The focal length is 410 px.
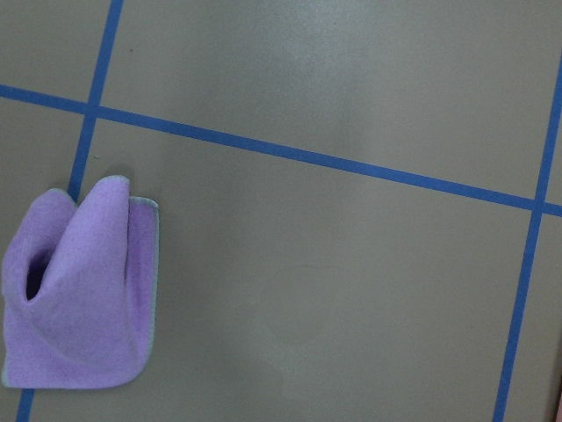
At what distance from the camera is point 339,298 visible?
0.35m

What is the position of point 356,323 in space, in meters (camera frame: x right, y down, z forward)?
(0.065, 0.099, 0.352)

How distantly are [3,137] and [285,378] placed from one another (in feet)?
1.02

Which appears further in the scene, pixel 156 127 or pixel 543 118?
pixel 543 118

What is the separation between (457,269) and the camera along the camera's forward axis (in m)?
0.36

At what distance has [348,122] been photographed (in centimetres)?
35.3

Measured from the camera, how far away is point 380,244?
1.162 ft

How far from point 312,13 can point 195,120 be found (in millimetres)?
138

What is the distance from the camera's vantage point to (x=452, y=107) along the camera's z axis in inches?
14.17

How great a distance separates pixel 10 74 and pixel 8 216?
0.387ft

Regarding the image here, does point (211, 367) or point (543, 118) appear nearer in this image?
point (211, 367)

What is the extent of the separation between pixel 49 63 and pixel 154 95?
90 mm

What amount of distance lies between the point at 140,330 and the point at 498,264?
12.33 inches

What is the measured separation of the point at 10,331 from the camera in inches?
12.19

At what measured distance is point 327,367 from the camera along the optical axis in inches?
13.77

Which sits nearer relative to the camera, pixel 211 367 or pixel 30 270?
pixel 30 270

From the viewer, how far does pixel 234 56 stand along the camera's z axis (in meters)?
0.35

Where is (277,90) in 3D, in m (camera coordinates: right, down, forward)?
(-0.004, -0.102, 0.350)

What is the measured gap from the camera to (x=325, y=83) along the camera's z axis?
352 mm

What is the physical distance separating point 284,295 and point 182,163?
5.60 inches

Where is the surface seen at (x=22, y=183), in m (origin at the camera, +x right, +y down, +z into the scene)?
(-0.214, -0.022, 0.334)

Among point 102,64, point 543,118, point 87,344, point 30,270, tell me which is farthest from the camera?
point 543,118

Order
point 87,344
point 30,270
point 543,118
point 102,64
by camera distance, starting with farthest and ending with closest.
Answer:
1. point 543,118
2. point 102,64
3. point 87,344
4. point 30,270
